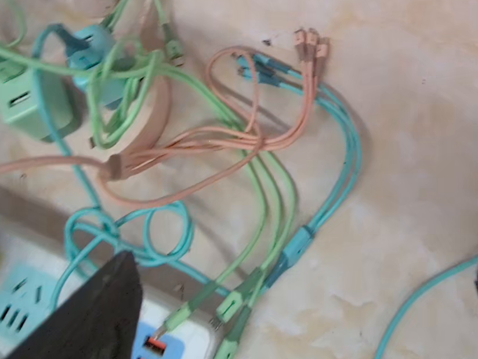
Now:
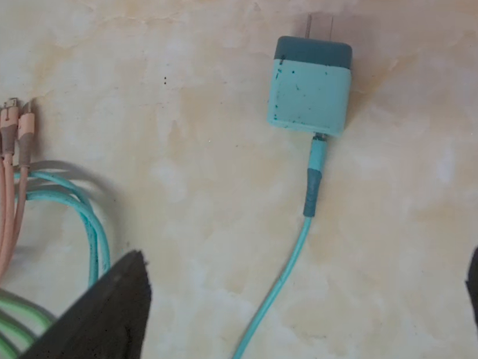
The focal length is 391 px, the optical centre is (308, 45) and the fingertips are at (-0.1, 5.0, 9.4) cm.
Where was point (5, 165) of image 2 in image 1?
[308, 70]
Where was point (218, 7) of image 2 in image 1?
out of view
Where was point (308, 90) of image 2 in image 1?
out of view
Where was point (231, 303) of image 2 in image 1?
[423, 255]
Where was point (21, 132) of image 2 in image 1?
[319, 54]
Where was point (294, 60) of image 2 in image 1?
out of view
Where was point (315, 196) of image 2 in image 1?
out of view
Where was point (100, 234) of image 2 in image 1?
[358, 151]
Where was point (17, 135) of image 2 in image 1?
[315, 54]
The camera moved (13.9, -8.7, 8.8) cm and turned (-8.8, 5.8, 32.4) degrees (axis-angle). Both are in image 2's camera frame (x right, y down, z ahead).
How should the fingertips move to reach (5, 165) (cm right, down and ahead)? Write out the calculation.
Match in image 1: (308, 70)
Lens distortion: small
Without the rotation = (308, 70) rotated by (8.8, -5.8, -32.4) degrees = (267, 20)
Parallax in x = 267 - 5 = 262 px
Pixels from centre = 267 - 308 = -41 px
Depth = (focal length * move right - pixels from centre * move ahead) / parallax = (391 * 13.9 - (-41) * 8.8) / 262 = (5434.9 - (-360.8)) / 262 = 5795.7 / 262 = 22.1 cm
Right of the camera ≈ -17.1 cm
Down from the camera ≈ 6.4 cm
From the fingertips = (right, down, depth) - fingertips = (-17.1, 6.4, 22.1) - (-0.1, 5.0, 9.4) = (-17.0, 1.4, 12.7) cm
If I closed now, would that point be between the fingertips? no
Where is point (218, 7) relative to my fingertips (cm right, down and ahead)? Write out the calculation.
Match in image 1: out of view, so can't triangulate
Depth by eye ≈ 25.0 cm
Right of the camera = (x - centre x) * depth / focal length = (218 - 308) * 25.0 / 391 = -5.8 cm
Down from the camera = (y - centre y) * depth / focal length = (7 - 45) * 25.0 / 391 = -2.4 cm
From the fingertips = (right, down, depth) - fingertips = (-5.8, -2.4, 25.0) - (-0.1, 5.0, 9.4) = (-5.7, -7.4, 15.6) cm
If I closed now, would that point be between the fingertips? no
